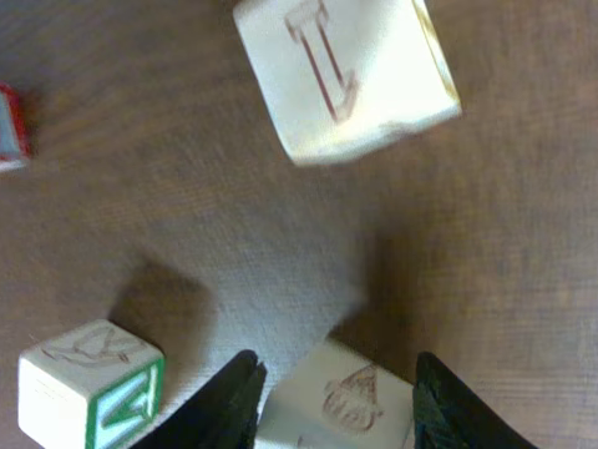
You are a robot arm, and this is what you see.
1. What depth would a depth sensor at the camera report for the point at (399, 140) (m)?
0.097 meters
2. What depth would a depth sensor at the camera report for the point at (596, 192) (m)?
0.079 meters
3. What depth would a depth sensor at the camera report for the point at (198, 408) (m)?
0.067 meters
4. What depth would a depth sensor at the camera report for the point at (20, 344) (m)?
0.190 meters
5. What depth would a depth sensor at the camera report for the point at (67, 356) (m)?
0.134 meters
